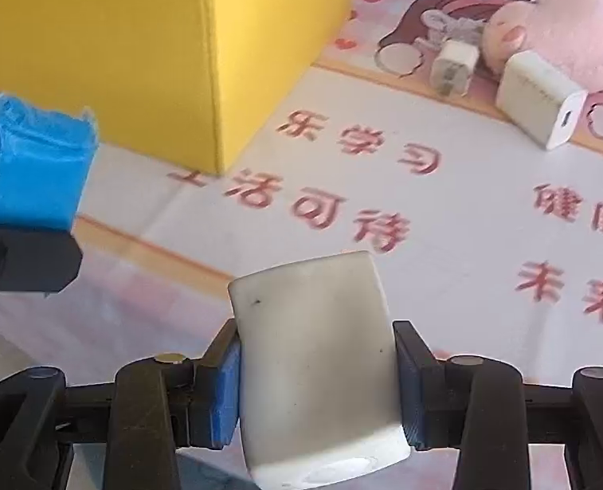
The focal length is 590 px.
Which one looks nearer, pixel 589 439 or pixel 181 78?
pixel 589 439

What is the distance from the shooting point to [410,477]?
0.728 ft

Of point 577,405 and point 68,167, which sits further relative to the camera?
point 68,167

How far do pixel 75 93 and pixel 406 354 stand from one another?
0.917ft

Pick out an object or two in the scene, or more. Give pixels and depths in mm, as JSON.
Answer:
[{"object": "larger white charger", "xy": [541, 99], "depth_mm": 342}, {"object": "pink plush pig", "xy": [563, 34], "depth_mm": 357}, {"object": "small white plug", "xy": [452, 70], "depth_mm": 379}, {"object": "white block", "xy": [316, 365], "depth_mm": 129}]

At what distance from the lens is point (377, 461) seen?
0.120 m

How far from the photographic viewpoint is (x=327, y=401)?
124 millimetres

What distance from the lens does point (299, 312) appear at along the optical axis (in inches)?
5.36

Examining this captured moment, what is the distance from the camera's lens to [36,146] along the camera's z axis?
0.146 m

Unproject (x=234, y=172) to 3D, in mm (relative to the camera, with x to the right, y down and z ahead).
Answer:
(-38, -41, 335)

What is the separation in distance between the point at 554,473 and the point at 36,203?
21.6 cm

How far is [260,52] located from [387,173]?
100mm

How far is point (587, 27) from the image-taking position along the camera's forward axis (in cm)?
35.3

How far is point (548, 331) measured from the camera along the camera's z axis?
0.270 m

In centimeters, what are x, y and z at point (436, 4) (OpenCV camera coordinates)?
(11.9, -21.2, 48.7)

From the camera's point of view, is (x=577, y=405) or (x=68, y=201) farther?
(x=68, y=201)

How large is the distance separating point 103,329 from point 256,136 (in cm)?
14.6

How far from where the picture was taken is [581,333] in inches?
10.60
